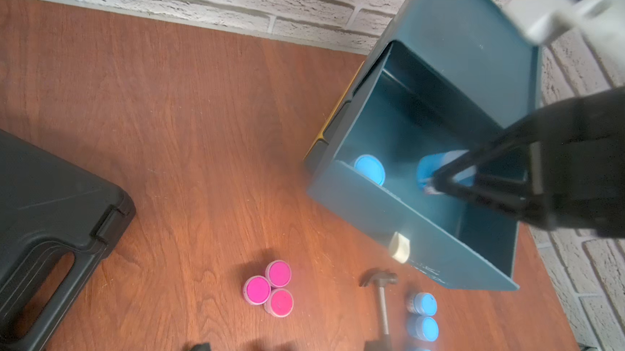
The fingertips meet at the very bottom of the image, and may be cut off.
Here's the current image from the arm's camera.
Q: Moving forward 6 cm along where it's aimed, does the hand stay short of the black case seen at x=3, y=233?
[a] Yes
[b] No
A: a
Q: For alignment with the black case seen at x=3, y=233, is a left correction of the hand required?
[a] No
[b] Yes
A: b
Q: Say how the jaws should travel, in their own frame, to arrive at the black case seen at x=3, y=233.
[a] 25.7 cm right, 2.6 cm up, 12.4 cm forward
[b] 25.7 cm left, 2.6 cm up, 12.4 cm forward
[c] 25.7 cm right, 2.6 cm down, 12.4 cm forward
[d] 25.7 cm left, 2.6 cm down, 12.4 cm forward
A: d
